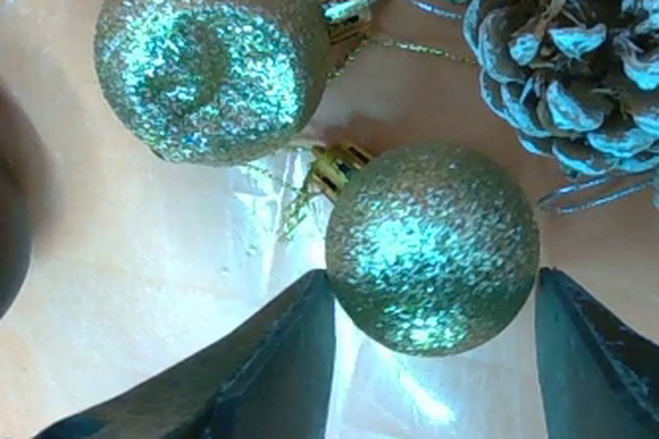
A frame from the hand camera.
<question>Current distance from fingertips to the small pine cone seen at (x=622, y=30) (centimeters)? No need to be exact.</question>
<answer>Around 7cm, I'd say.</answer>
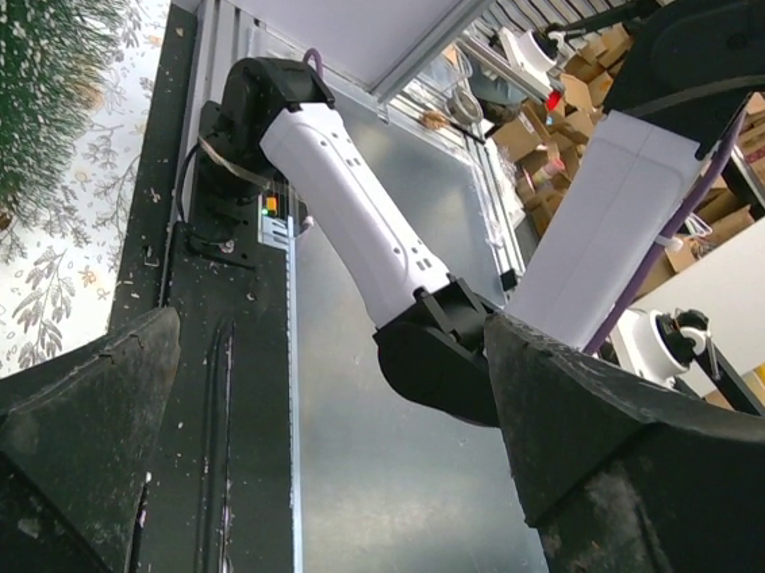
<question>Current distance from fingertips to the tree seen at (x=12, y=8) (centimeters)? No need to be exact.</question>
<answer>Around 15cm, I'd say.</answer>
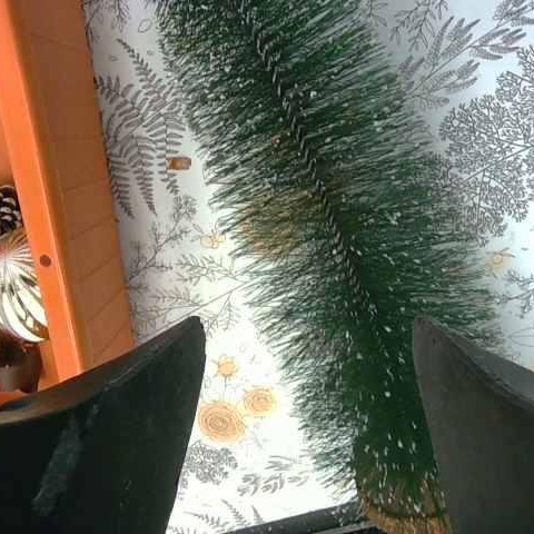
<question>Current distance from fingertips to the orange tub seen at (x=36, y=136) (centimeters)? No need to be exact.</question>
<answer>Around 15cm, I'd say.</answer>
